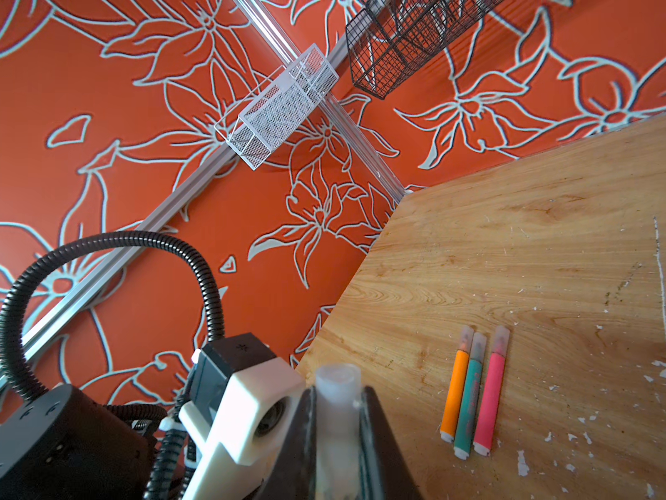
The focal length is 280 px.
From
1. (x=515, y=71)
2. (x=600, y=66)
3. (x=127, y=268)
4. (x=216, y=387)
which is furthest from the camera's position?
(x=127, y=268)

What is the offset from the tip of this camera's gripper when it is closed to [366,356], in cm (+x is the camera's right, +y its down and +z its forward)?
(5.9, 13.2, 41.6)

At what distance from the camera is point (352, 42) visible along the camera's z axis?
587mm

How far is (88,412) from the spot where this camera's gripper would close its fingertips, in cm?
15.1

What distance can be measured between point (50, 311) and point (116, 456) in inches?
19.38

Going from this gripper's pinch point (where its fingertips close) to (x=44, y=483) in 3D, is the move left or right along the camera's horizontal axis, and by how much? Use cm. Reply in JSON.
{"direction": "left", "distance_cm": 13.5}

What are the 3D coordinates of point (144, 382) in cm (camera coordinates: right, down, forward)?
(-37.0, 24.3, 56.5)

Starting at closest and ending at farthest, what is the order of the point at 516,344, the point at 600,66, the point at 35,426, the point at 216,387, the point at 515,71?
the point at 216,387 → the point at 35,426 → the point at 516,344 → the point at 600,66 → the point at 515,71

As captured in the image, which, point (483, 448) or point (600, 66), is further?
point (600, 66)

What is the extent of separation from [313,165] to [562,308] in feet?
2.017

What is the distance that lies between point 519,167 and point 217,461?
630 millimetres

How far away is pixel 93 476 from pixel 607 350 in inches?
15.92

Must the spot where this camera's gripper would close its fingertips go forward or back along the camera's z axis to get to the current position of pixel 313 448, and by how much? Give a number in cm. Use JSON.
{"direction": "back", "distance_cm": 2.9}

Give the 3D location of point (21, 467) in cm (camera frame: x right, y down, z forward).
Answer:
(-13.9, 9.1, 13.0)

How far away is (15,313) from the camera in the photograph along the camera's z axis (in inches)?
6.03

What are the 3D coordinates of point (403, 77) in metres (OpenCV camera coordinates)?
(0.122, -0.279, 0.473)

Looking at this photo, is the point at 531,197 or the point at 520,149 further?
the point at 520,149

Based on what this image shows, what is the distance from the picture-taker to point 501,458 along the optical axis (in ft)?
0.897

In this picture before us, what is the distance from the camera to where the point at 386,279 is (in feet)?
2.041

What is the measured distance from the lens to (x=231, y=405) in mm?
115

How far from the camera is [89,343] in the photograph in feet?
1.735

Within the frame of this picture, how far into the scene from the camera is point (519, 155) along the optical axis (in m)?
0.577

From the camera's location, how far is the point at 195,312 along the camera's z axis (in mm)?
612

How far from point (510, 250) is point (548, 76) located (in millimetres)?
289

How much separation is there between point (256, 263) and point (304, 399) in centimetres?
62.2

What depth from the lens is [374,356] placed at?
49.6cm
